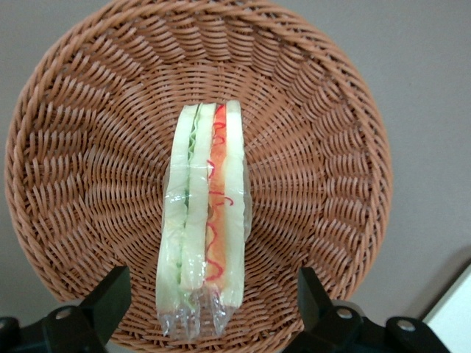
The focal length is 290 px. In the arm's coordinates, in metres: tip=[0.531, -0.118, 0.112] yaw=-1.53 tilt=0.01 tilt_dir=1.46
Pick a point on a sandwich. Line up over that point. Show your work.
Sandwich: at (202, 213)
Where the gripper would land: (216, 271)
Error right in the picture ≈ -0.009 m
Error up in the picture ≈ 0.031 m
Picture right, in the arm's axes = (cos(yaw), sin(yaw)) = (cos(-1.53), sin(-1.53)) = (0.041, -0.999)
Picture up, in the arm's axes = (-sin(yaw), cos(yaw)) = (0.999, 0.041)
Move = error right * picture right + error up * picture up = -0.009 * (0.041, -0.999) + 0.031 * (0.999, 0.041) = (0.031, 0.010) m
New position = tip + move = (0.531, -0.118) + (0.031, 0.010) = (0.562, -0.108) m
Length of the move = sqrt(0.031^2 + 0.010^2) = 0.033 m
Already lined up (within 0.02 m)? 0.033 >= 0.02, so no
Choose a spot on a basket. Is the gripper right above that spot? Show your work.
Basket: at (81, 132)
Where the gripper would land: (216, 271)
Error right in the picture ≈ -0.122 m
Error up in the picture ≈ 0.079 m
Picture right, in the arm's axes = (cos(yaw), sin(yaw)) = (cos(-1.53), sin(-1.53)) = (0.041, -0.999)
Picture up, in the arm's axes = (-sin(yaw), cos(yaw)) = (0.999, 0.041)
Move = error right * picture right + error up * picture up = -0.122 * (0.041, -0.999) + 0.079 * (0.999, 0.041) = (0.074, 0.125) m
New position = tip + move = (0.531, -0.118) + (0.074, 0.125) = (0.605, 0.007) m
Length of the move = sqrt(0.074^2 + 0.125^2) = 0.145 m
Lined up (within 0.02 m)? 0.145 >= 0.02, so no
